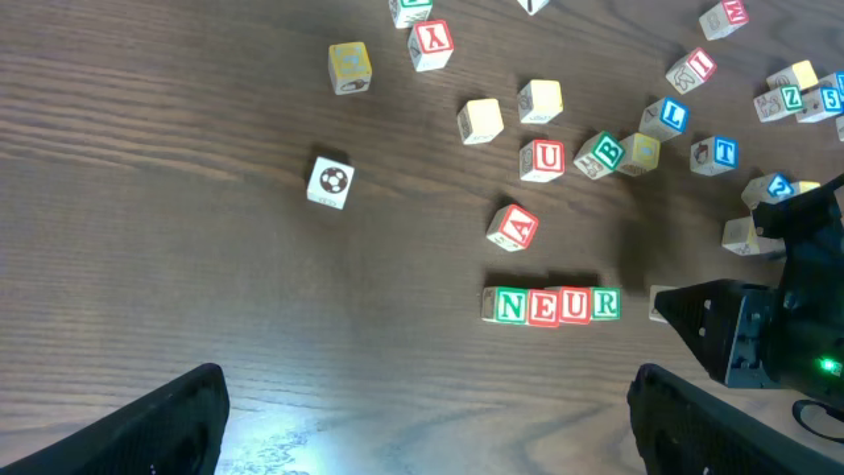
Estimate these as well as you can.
Question: How wide should I open the fingers to get around the yellow-faced cube at (350, 66) (centimeters)? A rough figure will do.
Answer: approximately 3cm

Question: Is the patterned cube at (543, 152) small enough across to fit a 7cm opening? (yes/no)
Answer: yes

Question: Depth to the patterned cube at (543, 152), please. Give it in centimeters. A rough figure will do.
Answer: approximately 39cm

Question: Report the depth value at the yellow-faced cube at (350, 66). Give it in centimeters. A rough figure will do.
Answer: approximately 35cm

